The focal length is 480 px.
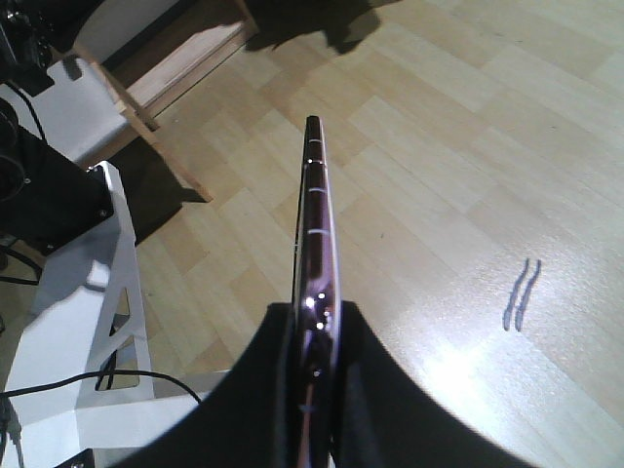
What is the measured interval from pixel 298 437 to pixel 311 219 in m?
0.057

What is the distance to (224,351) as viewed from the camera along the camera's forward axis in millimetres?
1270

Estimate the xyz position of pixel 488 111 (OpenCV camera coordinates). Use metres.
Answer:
(0.491, -0.307, 1.353)

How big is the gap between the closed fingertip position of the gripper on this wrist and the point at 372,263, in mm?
1152

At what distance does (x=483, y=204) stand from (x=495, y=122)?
0.258 m

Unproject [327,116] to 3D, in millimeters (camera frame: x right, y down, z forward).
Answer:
(46, -334, 1531)

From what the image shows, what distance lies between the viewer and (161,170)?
5.420 feet

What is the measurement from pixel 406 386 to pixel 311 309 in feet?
0.097

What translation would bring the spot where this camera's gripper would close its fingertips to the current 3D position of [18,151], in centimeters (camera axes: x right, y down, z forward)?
(-26.9, -9.4, 32.4)

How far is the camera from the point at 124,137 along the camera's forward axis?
48.21 inches

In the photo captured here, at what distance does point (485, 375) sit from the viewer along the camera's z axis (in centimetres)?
104.8

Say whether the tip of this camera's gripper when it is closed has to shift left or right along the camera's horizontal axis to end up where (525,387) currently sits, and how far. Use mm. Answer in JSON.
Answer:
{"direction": "right", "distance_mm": 441}

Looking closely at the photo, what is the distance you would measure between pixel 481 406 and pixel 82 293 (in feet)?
2.766

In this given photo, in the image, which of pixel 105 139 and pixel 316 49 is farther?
pixel 316 49

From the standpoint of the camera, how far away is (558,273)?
3.626 ft

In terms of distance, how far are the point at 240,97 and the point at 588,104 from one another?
1071 millimetres

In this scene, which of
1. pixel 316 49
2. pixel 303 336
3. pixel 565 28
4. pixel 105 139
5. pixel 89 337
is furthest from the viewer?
pixel 316 49

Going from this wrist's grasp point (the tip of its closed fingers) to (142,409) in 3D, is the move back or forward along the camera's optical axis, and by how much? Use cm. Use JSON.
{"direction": "forward", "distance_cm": 33.6}

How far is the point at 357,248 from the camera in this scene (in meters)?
1.295

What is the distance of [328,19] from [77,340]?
1531 millimetres

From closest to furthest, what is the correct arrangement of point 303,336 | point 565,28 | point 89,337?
point 303,336
point 89,337
point 565,28

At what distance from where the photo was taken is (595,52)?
1.321 metres

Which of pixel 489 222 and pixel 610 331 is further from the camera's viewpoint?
pixel 489 222

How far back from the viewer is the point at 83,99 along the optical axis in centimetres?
125.7

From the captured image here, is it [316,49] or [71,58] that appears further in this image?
[316,49]

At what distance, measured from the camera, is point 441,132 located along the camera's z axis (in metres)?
1.374

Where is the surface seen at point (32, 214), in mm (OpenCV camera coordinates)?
(-288, -8, 501)
